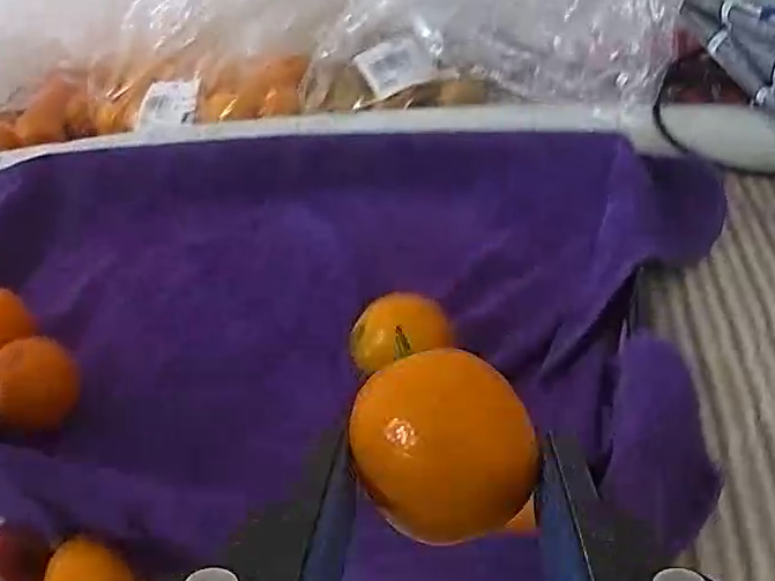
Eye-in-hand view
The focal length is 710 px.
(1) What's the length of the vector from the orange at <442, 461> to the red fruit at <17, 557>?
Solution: About 172 mm, straight-line.
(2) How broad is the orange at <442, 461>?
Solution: Close to 30 mm.
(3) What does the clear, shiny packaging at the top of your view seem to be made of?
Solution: It seems to be made of thin, transparent plastic.
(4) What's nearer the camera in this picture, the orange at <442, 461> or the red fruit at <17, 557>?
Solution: Going with the orange.
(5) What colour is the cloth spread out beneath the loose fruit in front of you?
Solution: The cloth is purple.
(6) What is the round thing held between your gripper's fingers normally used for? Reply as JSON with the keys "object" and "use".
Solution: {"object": "orange citrus fruit", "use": "eating or making juice"}
